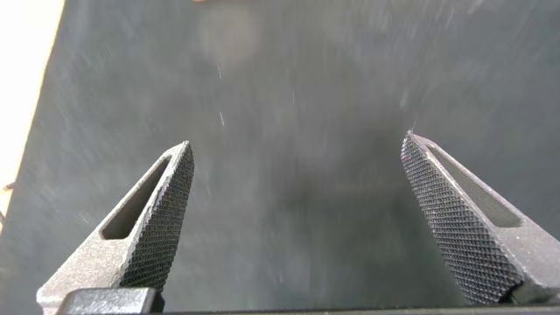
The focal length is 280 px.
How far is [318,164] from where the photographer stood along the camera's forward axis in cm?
24.0

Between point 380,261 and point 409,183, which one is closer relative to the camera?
point 380,261

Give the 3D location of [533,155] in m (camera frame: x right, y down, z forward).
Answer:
(0.207, -0.001, 0.223)

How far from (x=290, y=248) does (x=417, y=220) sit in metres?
0.10

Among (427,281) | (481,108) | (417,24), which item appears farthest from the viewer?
(417,24)

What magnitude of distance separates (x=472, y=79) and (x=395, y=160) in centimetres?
11.5

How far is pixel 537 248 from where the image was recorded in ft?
0.22

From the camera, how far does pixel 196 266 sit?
0.21 meters

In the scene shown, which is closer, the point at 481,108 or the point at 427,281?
the point at 427,281

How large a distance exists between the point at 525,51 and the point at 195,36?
0.34 meters

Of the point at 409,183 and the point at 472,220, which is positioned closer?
the point at 472,220

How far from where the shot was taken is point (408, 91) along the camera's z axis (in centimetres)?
26.2

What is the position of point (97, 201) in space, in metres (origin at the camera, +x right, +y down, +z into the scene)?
(-0.157, 0.040, 0.250)

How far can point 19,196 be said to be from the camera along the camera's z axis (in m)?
0.27

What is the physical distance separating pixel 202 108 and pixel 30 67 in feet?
0.83

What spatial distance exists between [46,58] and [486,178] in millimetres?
490

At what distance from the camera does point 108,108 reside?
0.30m

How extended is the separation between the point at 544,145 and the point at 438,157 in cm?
20.4

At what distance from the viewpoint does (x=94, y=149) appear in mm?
277

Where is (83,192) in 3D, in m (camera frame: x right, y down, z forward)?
(-0.175, 0.033, 0.257)

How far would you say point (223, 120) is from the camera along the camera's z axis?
0.894ft

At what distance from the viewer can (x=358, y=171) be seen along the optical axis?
0.23 metres

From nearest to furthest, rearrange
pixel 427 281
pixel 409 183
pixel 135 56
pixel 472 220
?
pixel 472 220
pixel 427 281
pixel 409 183
pixel 135 56
